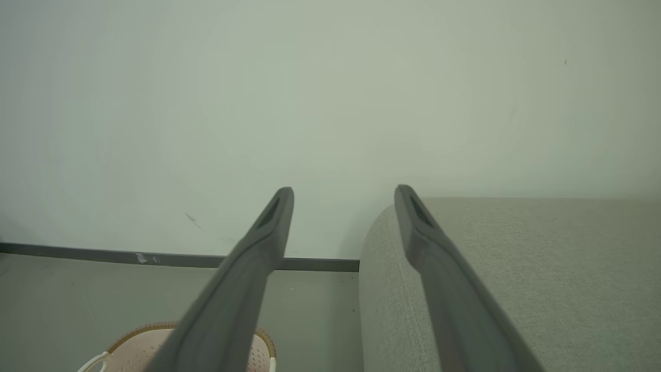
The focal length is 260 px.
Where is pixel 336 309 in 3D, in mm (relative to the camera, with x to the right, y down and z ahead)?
(12, 306, 626)

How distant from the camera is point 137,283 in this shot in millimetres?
686

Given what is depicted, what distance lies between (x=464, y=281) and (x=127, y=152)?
0.732 m

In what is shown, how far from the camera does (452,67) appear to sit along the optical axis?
1.505 ft

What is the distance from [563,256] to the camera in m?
0.289

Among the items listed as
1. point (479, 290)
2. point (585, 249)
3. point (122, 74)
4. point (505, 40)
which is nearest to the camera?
point (479, 290)

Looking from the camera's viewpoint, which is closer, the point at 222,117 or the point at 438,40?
the point at 438,40

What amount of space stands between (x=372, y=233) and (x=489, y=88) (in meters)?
0.342

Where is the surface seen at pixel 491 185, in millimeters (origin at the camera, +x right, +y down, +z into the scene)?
(355, 3, 569)

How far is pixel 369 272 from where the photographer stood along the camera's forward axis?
40.7 centimetres

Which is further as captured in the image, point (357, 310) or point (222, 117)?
point (357, 310)

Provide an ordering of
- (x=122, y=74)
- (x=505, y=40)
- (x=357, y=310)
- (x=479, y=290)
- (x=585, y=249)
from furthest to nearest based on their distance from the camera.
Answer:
(x=357, y=310)
(x=122, y=74)
(x=505, y=40)
(x=585, y=249)
(x=479, y=290)

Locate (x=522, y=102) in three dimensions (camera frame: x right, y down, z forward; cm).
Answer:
(35.8, -15.3, 47.7)

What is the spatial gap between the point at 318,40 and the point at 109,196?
0.651 m

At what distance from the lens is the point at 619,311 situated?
220 mm

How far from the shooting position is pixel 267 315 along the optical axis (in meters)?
0.608

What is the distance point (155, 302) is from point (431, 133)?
77.4 centimetres

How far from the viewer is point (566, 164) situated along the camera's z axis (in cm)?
53.0

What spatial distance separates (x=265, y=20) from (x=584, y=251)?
1.867 feet

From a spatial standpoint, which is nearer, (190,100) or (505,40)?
(505,40)

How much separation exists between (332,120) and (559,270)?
41.4 centimetres

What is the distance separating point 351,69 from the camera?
0.473 m

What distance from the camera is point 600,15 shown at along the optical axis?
1.300 feet
